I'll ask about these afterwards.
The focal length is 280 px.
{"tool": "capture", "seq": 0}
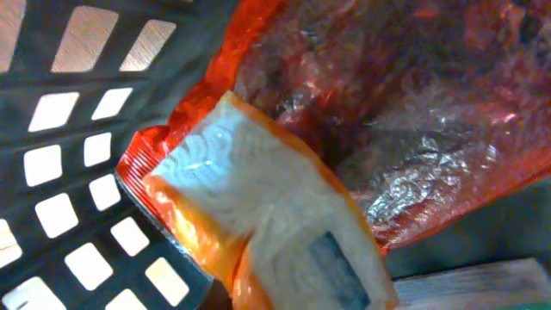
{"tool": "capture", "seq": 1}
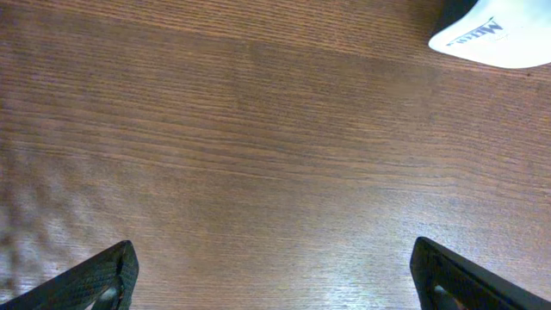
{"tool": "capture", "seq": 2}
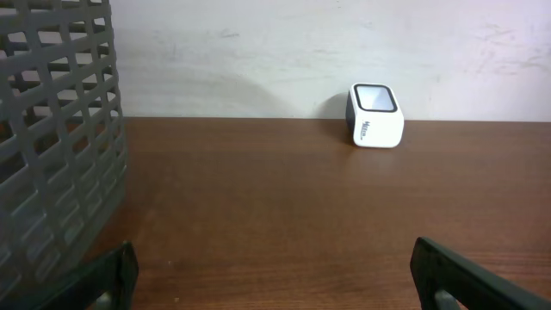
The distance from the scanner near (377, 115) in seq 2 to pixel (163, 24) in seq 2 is 17.5 inches.
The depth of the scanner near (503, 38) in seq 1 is 7.2 inches.
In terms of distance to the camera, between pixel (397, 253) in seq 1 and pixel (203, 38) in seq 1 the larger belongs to pixel (397, 253) in seq 1.
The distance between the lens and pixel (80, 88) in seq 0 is 4.0 inches.
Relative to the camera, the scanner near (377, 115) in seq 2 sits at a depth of 19.7 inches.
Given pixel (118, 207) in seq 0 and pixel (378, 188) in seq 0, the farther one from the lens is pixel (118, 207) in seq 0.
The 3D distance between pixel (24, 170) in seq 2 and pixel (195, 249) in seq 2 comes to 6.6 inches.
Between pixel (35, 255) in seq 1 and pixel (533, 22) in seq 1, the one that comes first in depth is pixel (533, 22) in seq 1.
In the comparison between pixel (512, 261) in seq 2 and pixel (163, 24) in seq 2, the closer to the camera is pixel (512, 261) in seq 2.
